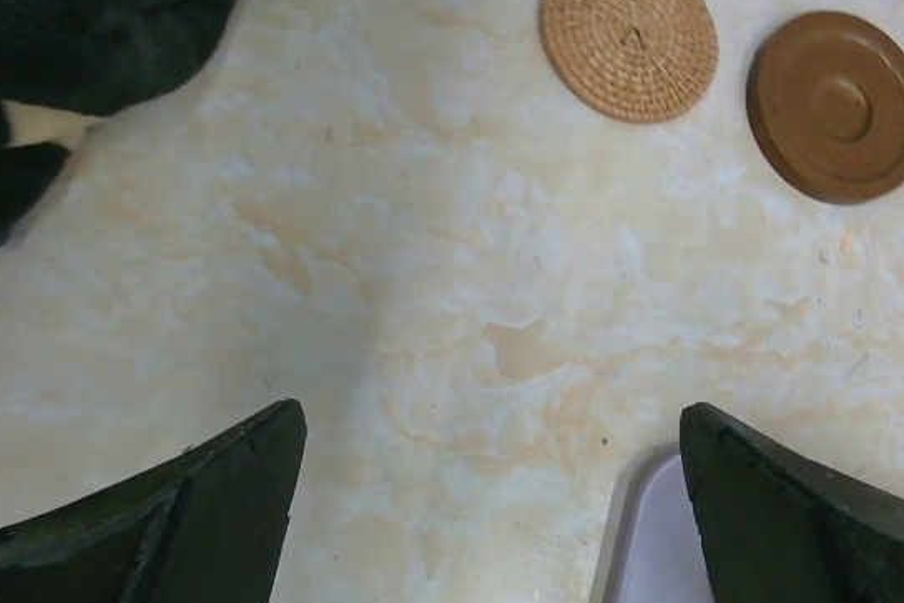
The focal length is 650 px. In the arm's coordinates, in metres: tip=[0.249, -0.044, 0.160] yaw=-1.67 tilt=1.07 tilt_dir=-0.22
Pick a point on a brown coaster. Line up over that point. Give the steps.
Brown coaster: pixel (836, 102)
Spot straight below the gripper: (427, 440)
Gap right in the picture ≈ 0.223 m
Gap up in the picture ≈ 0.186 m
Picture right, in the arm's axes = (cos(yaw), sin(yaw)) = (cos(-1.67), sin(-1.67)) = (-0.099, -0.995)
Picture up, in the arm's axes = (-sin(yaw), cos(yaw)) = (0.995, -0.099)
Move = gap right × picture right + gap up × picture up = 0.223 × (-0.099, -0.995) + 0.186 × (0.995, -0.099) = (0.163, -0.240) m
Goal = tip + move = (0.249, -0.044) + (0.163, -0.240) = (0.412, -0.284) m
Length of the move = √(0.163² + (-0.240)²) = 0.290 m
Lined up before moving (within 0.02 m)? 0.290 ≥ 0.02, so no
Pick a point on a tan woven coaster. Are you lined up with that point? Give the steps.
Tan woven coaster: pixel (625, 24)
Spot straight below the gripper: (427, 440)
Gap right in the picture ≈ 0.097 m
Gap up in the picture ≈ 0.214 m
Picture right, in the arm's axes = (cos(yaw), sin(yaw)) = (cos(-1.67), sin(-1.67)) = (-0.099, -0.995)
Picture up, in the arm's axes = (-sin(yaw), cos(yaw)) = (0.995, -0.099)
Move = gap right × picture right + gap up × picture up = 0.097 × (-0.099, -0.995) + 0.214 × (0.995, -0.099) = (0.203, -0.118) m
Goal = tip + move = (0.249, -0.044) + (0.203, -0.118) = (0.452, -0.162) m
Length of the move = √(0.203² + (-0.118)²) = 0.235 m
Lined up (within 0.02 m)? 0.235 ≥ 0.02, so no
